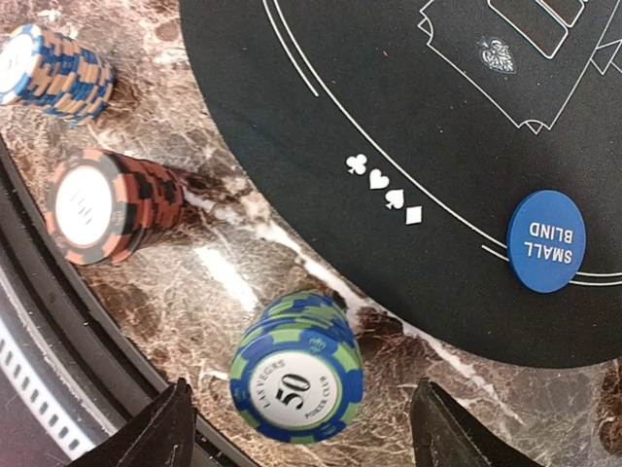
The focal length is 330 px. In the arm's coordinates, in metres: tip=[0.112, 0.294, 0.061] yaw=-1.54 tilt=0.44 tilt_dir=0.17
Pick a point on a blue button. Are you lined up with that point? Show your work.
Blue button: at (547, 228)
Going straight down, the gripper lands at: (303, 403)
Offset right in the image ~ 0.112 m
Offset up in the image ~ 0.053 m
Image right, in the arm's axes = (cos(yaw), sin(yaw)) = (cos(-1.54), sin(-1.54)) = (0.031, -1.000)
Image up, in the arm's axes = (-sin(yaw), cos(yaw)) = (1.000, 0.031)
Move = offset right * image right + offset up * image up = 0.112 * (0.031, -1.000) + 0.053 * (1.000, 0.031) = (0.056, -0.110) m
New position = tip + move = (0.112, 0.294) + (0.056, -0.110) = (0.168, 0.184) m
Distance to move = sqrt(0.056**2 + (-0.110)**2) = 0.123 m
Lined up (within 0.02 m)? 0.123 >= 0.02, so no
